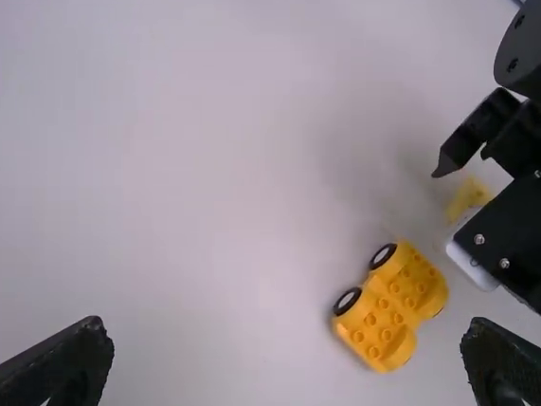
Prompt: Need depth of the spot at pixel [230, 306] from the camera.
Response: 0.271 meters.

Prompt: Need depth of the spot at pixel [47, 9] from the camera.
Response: 0.303 meters.

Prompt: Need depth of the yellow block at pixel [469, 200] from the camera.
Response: 0.323 meters.

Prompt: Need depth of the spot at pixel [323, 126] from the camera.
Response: 0.330 meters.

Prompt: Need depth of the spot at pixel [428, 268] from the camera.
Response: 0.290 meters.

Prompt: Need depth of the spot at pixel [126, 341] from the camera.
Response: 0.250 meters.

